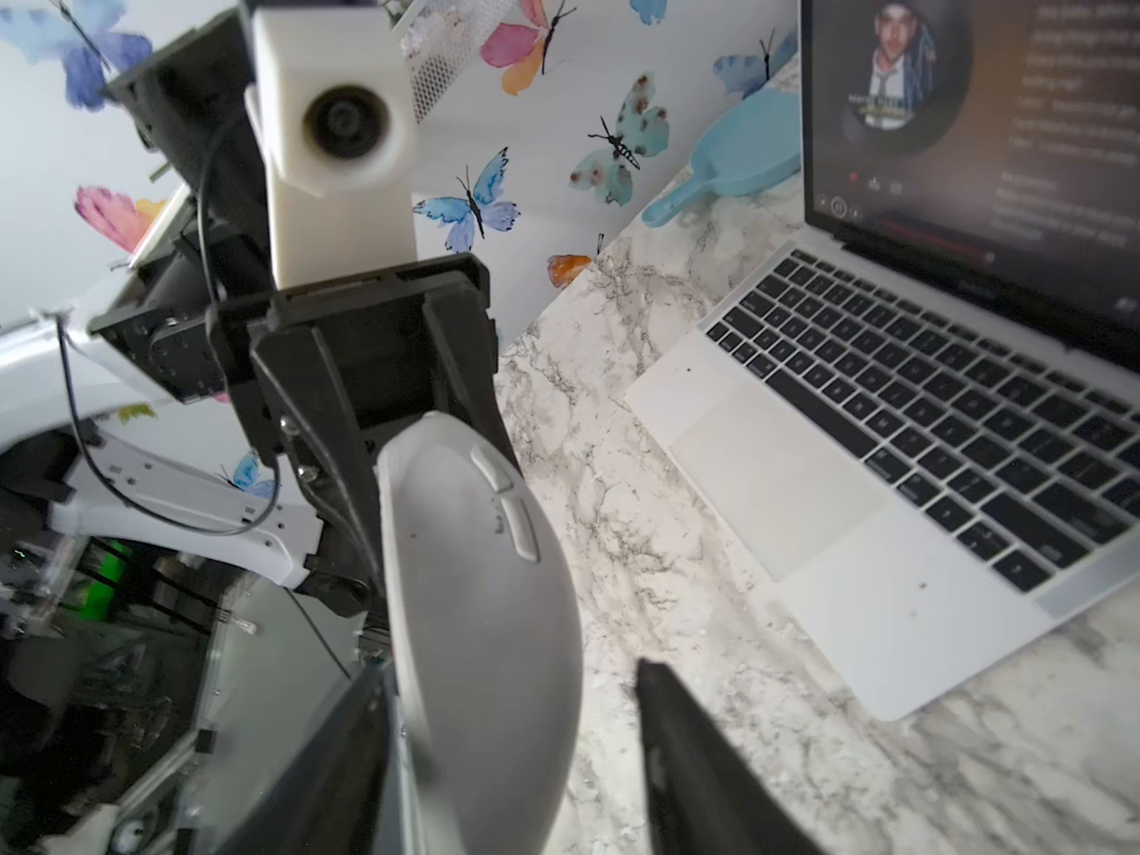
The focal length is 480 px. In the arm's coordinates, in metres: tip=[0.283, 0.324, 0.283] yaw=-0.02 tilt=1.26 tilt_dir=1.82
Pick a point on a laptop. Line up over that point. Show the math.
Laptop: pixel (923, 444)
Spot straight below the gripper: (503, 697)
Gap right in the picture ≈ 0.119 m
Gap up in the picture ≈ 0.161 m
Picture right, in the arm's axes = (cos(yaw), sin(yaw)) = (cos(-0.02), sin(-0.02)) = (1.000, -0.020)
Picture up, in the arm's axes = (-sin(yaw), cos(yaw)) = (0.020, 1.000)
Move = gap right * picture right + gap up * picture up = 0.119 * (1.000, -0.020) + 0.161 * (0.020, 1.000) = (0.122, 0.159) m
Goal = tip + move = (0.283, 0.324) + (0.122, 0.159) = (0.405, 0.483) m
Length of the move = sqrt(0.122^2 + 0.159^2) = 0.200 m
Lined up before the move (within 0.02 m)? 0.200 >= 0.02, so no
